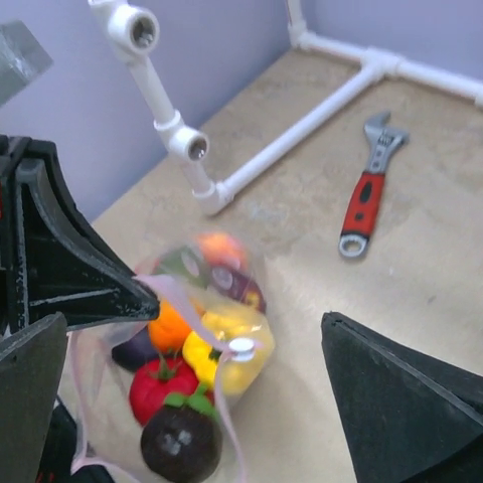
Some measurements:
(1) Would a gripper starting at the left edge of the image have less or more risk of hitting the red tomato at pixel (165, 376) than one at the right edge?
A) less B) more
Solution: B) more
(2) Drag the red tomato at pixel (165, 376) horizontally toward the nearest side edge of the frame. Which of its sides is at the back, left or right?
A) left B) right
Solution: B) right
